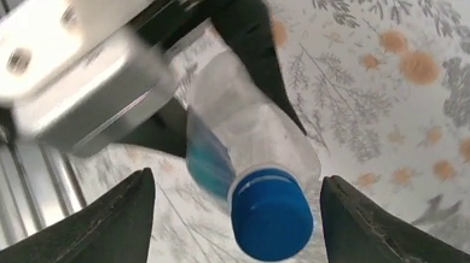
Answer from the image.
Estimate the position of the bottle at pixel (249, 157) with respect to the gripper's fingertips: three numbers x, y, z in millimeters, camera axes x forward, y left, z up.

(52, -5, 4)

